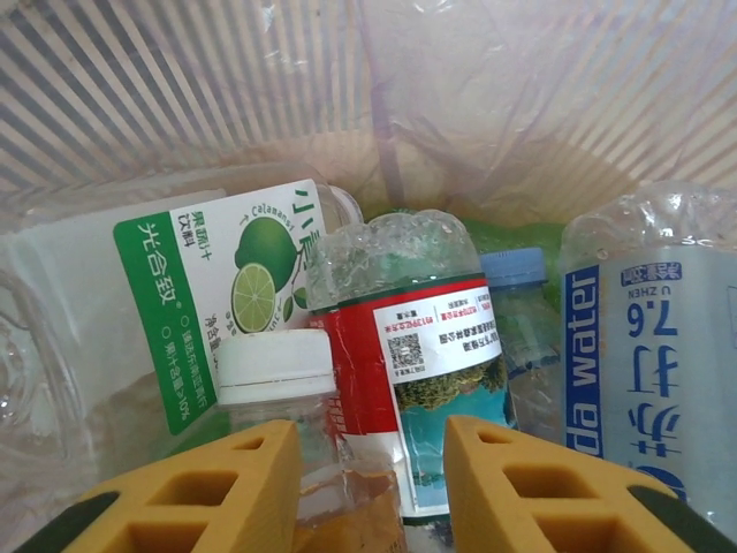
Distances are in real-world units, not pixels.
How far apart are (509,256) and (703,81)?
0.08 m

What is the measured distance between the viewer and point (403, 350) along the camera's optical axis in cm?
12.0

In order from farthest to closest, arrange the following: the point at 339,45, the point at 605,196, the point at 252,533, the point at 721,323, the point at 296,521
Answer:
1. the point at 605,196
2. the point at 339,45
3. the point at 721,323
4. the point at 296,521
5. the point at 252,533

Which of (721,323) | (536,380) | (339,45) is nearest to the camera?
(721,323)

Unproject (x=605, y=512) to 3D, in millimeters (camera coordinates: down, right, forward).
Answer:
(31, 31, 58)

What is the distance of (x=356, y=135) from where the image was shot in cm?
19.0

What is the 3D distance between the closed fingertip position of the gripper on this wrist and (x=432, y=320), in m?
0.04

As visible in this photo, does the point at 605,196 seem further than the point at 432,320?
Yes

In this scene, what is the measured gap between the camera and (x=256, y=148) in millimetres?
185

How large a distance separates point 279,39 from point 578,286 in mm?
124

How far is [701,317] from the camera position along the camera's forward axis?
117 mm

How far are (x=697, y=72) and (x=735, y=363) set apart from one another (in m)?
0.09

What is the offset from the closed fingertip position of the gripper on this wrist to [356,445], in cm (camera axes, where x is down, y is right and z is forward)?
(1.3, -0.3, 3.0)

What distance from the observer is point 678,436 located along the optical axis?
11.4 cm

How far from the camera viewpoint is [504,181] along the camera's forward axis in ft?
0.70

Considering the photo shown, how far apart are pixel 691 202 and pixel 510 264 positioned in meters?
0.06

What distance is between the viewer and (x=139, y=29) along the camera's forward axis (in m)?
0.12

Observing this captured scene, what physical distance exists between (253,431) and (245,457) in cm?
1.0

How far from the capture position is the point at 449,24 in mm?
137

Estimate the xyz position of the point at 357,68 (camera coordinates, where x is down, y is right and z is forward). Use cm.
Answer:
(-7.0, -0.2, 15.3)

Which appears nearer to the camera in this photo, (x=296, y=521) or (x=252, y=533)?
(x=252, y=533)

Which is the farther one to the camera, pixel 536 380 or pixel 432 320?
pixel 536 380

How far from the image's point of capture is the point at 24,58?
10.6cm

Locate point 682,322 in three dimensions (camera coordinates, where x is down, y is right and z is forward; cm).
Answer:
(1.3, 8.5, 11.8)

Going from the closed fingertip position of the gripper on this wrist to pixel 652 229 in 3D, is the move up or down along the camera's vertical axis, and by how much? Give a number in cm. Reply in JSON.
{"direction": "up", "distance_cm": 4.7}

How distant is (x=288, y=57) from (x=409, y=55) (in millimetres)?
40

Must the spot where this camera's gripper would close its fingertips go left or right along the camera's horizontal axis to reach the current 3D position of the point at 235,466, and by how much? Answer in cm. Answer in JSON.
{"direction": "left", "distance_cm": 2.1}
